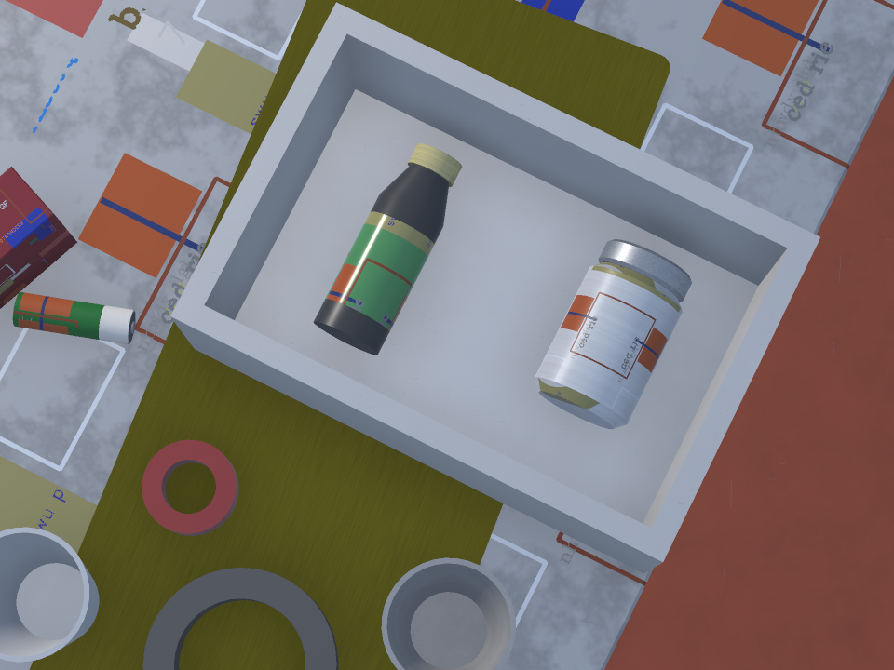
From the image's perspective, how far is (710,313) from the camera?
134.9 cm

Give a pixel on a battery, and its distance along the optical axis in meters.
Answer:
(74,317), 1.331 meters

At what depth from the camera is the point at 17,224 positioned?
4.187 feet

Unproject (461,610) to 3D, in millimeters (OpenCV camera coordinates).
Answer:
(8, 162, 1320)

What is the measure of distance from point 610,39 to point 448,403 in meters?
0.247

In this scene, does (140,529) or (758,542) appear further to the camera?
(758,542)

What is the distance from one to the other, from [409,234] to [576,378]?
131mm

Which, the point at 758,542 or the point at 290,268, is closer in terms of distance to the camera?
the point at 290,268

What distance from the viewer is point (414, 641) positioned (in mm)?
1317

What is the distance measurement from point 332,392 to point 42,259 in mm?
223

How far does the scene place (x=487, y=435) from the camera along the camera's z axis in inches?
52.63

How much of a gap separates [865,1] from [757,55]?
76mm

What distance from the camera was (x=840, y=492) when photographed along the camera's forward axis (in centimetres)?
223.3

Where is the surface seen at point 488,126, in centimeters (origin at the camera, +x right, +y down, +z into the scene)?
(2.4, -12.1, 129.9)

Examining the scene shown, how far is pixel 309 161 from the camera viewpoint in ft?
4.383

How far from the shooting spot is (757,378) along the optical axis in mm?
2251

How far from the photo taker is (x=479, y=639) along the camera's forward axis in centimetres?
131.7

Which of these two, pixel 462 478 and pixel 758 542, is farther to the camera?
pixel 758 542
